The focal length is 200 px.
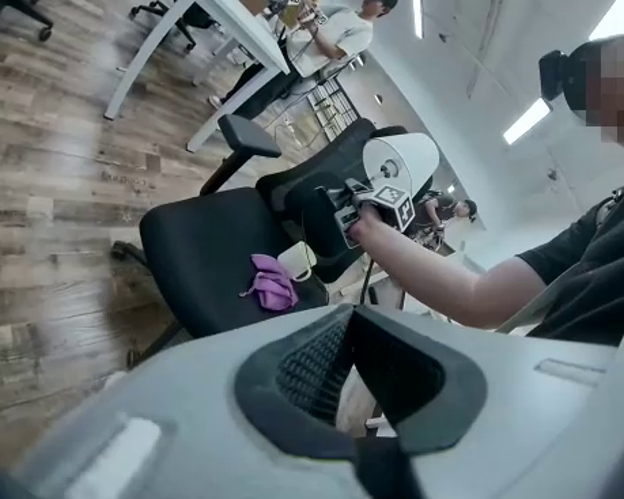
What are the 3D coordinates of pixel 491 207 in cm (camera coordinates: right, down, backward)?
(349.4, -68.4, -305.9)

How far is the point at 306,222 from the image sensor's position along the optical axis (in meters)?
0.782

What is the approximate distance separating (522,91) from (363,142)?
11.060 ft

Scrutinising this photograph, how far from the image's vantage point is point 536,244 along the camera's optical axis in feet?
5.753

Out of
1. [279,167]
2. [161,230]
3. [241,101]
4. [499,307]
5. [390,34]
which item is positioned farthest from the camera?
[390,34]

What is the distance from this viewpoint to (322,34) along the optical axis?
2.698 ft

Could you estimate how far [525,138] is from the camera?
6.011 ft

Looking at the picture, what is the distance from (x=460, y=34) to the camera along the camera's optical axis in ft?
6.237

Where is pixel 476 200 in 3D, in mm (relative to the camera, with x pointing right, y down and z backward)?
(3205, -844, -3172)

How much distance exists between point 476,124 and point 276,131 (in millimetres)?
3957

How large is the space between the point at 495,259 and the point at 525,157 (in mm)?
1924

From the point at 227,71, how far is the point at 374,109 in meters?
3.359

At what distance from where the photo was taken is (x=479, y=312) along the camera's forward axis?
0.856ft

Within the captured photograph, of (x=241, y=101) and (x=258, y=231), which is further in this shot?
(x=241, y=101)

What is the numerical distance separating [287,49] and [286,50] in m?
0.021

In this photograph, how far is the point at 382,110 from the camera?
3713 millimetres

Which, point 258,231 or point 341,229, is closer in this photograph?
point 341,229

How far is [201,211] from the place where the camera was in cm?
43.3

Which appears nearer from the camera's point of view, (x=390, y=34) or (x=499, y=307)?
(x=499, y=307)

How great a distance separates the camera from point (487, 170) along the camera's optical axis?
2959 mm

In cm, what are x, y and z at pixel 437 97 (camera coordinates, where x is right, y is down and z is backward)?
(256.8, -314.7, -303.9)

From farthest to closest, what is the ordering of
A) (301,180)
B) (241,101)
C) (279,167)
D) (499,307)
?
(279,167), (241,101), (301,180), (499,307)

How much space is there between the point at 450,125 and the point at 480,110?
2.515ft
